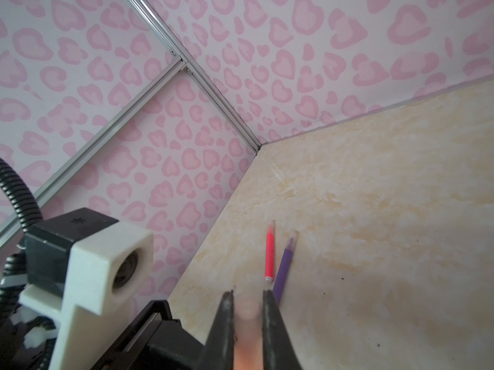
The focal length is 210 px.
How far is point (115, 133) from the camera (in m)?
0.57
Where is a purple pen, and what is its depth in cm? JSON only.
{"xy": [287, 256], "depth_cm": 38.0}
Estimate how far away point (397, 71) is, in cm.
43.1
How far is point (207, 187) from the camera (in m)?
0.77
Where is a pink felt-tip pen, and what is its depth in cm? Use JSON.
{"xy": [269, 269], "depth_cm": 39.0}
